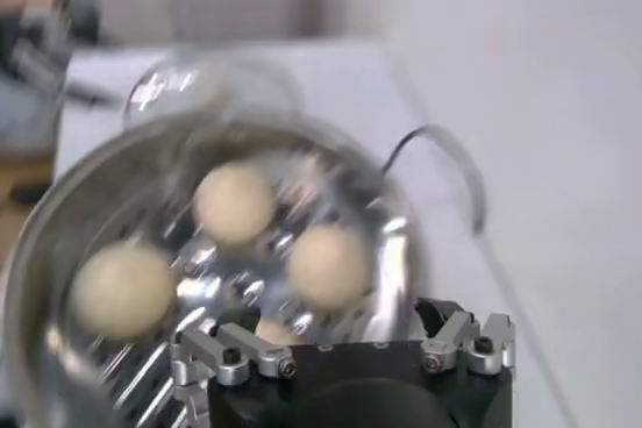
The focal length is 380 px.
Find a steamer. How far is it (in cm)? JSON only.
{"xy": [25, 279], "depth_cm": 26.4}
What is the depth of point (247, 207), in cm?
34.7
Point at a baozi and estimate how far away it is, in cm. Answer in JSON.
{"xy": [235, 201], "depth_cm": 34.4}
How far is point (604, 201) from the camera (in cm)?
36.1
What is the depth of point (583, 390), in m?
0.426
